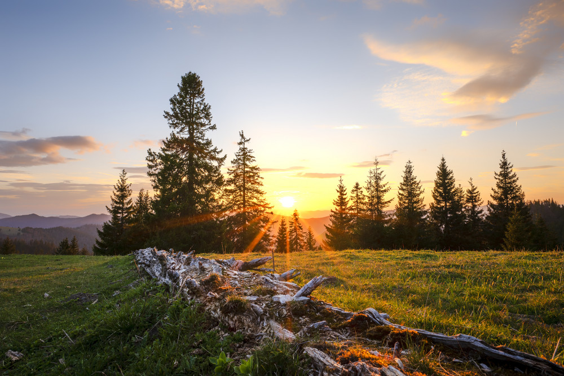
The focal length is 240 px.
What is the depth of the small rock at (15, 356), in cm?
348.8
